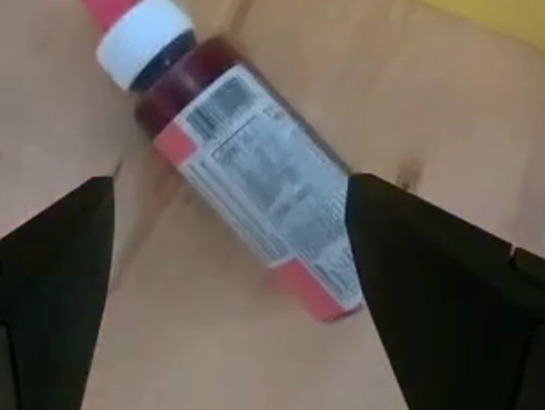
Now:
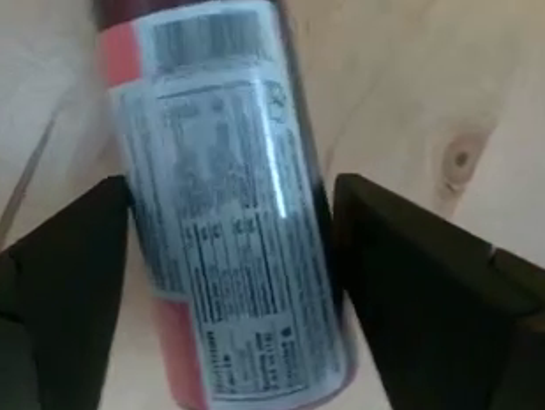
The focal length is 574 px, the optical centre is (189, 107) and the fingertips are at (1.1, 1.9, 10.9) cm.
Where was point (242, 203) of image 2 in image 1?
[291, 182]
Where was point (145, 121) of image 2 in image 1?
[212, 170]
